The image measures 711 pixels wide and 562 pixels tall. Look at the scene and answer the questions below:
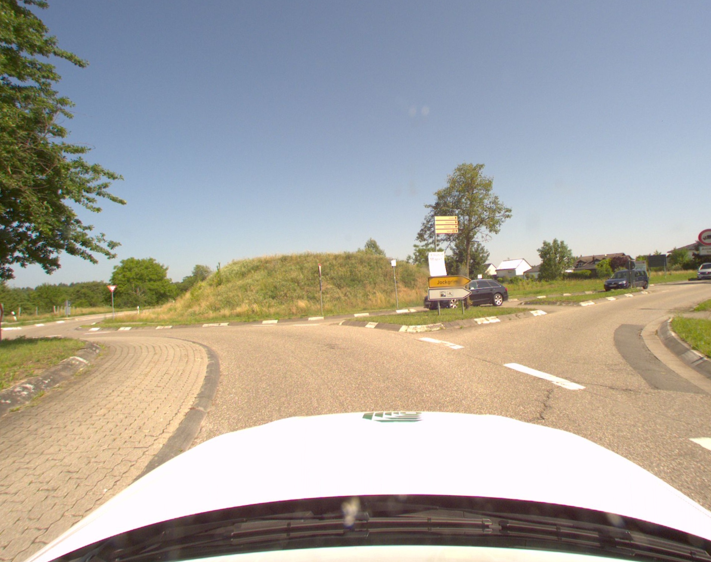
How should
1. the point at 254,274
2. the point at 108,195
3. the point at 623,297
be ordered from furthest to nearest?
1. the point at 254,274
2. the point at 623,297
3. the point at 108,195

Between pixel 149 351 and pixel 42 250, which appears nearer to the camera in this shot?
pixel 149 351

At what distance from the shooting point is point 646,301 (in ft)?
51.2

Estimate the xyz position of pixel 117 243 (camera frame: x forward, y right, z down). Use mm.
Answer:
(10082, -6167, -986)

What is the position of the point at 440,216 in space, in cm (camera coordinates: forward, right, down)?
(1411, 346, -253)

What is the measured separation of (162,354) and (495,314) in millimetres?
9440

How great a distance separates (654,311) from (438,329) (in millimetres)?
8218

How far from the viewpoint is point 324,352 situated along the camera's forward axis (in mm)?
7553

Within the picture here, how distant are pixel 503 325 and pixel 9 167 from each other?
1119cm

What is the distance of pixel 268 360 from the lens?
702cm

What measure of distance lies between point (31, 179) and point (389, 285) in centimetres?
2271

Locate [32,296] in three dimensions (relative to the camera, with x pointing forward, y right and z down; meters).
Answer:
(82.44, -66.88, 3.04)

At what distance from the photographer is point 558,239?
44.7 m

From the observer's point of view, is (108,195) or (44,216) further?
(108,195)

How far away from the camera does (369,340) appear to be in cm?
884

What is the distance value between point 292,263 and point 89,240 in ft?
71.1

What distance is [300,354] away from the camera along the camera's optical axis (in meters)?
7.39

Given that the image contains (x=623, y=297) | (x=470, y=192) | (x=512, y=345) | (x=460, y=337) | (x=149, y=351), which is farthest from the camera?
(x=623, y=297)

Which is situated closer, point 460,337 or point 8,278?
point 460,337

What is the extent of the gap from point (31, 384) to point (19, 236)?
6677 mm

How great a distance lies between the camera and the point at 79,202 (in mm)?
9310

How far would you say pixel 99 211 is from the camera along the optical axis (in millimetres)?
10255

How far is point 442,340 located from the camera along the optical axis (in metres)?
8.25
